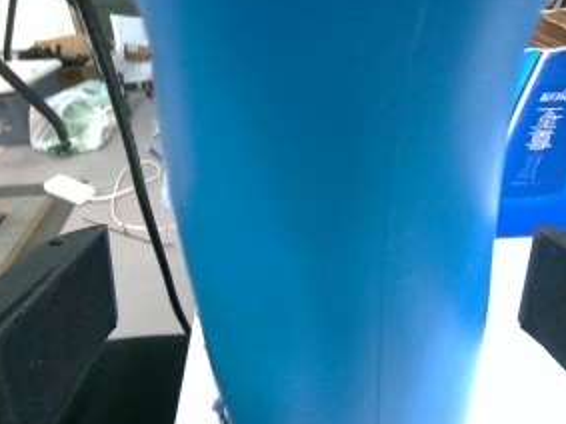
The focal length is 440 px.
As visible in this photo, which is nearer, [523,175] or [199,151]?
[199,151]

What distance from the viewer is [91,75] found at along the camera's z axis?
2781 mm

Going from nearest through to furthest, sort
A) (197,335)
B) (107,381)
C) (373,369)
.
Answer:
(373,369) < (197,335) < (107,381)

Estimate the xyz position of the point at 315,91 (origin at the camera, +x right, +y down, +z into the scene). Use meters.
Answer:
(0.004, -0.016, 0.057)

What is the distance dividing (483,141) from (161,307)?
1.27 meters

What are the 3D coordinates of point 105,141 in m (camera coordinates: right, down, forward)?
(-0.909, -0.362, 2.200)

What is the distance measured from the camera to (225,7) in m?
0.05

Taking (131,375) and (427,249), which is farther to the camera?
(131,375)

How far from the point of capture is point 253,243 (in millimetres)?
71

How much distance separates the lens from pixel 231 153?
0.212ft

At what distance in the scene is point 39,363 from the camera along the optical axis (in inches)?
2.61

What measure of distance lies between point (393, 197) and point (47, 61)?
3.04 metres

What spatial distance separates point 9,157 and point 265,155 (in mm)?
2450

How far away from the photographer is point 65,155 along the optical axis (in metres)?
2.08

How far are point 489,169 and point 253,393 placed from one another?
0.200ft

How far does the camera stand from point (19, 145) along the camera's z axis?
2.25 m

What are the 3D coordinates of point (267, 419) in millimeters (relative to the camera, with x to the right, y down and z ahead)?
(-3, 43, 89)

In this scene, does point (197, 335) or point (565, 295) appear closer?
point (565, 295)

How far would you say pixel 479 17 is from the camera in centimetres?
5.6

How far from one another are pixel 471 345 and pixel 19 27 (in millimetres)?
3809

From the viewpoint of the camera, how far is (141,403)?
0.37 meters

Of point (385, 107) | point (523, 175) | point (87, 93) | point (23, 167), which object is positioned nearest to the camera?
point (385, 107)

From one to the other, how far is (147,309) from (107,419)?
3.051 feet
